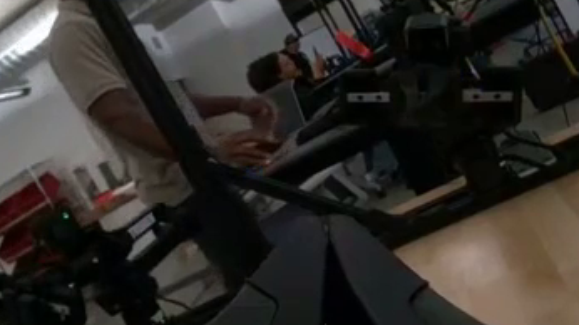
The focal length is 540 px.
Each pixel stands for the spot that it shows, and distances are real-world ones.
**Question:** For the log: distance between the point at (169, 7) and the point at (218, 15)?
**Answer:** 1.5 ft.

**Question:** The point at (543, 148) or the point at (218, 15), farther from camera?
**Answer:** The point at (218, 15).

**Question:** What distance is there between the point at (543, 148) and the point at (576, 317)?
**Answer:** 1.1 ft.

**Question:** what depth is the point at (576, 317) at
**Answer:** 1.4 ft.

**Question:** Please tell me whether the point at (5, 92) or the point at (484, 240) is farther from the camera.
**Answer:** The point at (5, 92).

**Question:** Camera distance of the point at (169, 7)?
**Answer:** 16.5 ft.

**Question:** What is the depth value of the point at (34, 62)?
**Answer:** 15.7 ft.

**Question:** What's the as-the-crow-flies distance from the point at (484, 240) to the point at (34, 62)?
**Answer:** 16.3 ft.

